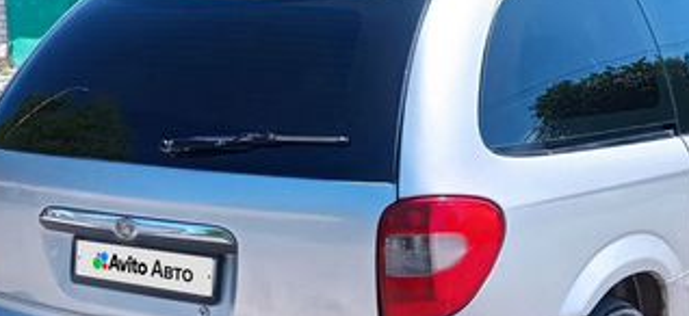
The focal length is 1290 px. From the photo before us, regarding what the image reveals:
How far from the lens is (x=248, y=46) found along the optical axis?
372cm

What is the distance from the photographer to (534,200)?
354cm

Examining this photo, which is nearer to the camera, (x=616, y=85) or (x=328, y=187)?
(x=328, y=187)

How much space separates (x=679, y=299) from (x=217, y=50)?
175cm

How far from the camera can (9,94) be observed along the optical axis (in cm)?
427

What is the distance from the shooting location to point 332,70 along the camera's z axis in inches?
139

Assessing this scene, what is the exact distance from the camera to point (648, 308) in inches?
167

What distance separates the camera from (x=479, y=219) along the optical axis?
3373mm

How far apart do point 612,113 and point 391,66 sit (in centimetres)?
94

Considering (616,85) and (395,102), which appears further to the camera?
(616,85)

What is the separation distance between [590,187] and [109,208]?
54.3 inches

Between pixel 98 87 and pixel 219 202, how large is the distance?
696 millimetres

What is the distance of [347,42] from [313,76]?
0.14 meters

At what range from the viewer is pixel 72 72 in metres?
4.09

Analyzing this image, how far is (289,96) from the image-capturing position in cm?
355

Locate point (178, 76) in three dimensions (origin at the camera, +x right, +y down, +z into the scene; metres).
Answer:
(-0.47, -0.23, 3.78)

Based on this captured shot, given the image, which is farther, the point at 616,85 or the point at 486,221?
the point at 616,85

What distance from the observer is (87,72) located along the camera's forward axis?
403 cm

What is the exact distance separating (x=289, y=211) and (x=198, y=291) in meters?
0.38

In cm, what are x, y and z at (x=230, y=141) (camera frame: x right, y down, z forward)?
(-30, -4, 355)

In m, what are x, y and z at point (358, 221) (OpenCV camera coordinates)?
(0.04, 0.16, 3.31)
